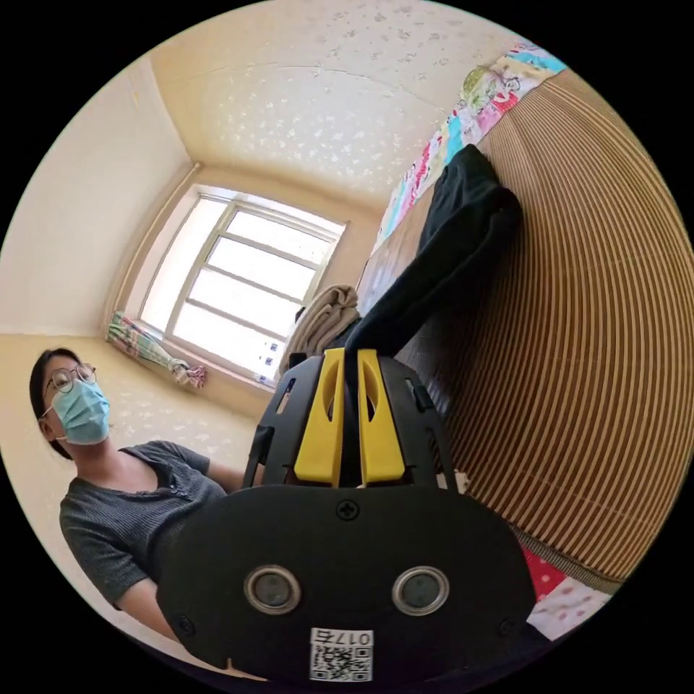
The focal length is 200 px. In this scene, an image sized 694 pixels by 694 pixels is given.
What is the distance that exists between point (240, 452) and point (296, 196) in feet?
9.54

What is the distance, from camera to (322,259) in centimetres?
238.6

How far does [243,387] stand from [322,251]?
190.9cm

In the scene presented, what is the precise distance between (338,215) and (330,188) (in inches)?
14.16

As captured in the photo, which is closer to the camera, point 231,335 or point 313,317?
point 313,317

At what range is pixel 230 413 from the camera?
6.558 feet

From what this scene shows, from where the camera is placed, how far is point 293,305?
2366 mm

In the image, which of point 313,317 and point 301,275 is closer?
point 313,317

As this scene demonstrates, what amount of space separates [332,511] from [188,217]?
3.80 m

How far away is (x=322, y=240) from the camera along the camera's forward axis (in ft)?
7.89

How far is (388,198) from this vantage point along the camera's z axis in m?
1.87

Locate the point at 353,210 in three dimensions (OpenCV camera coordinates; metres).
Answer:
(0.061, -1.784, 2.179)

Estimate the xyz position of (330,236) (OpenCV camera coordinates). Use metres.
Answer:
(-0.243, -1.491, 2.346)

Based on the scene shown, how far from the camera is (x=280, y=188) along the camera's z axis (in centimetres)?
204.5

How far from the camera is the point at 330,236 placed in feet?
7.70

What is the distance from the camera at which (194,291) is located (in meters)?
2.17

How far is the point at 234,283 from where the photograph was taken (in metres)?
2.25

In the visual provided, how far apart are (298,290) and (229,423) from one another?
1.71m

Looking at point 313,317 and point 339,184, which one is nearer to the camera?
point 313,317

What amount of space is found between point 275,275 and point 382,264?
5.484 ft

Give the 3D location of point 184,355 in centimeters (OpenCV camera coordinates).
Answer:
(-202.1, 2.8, 202.3)
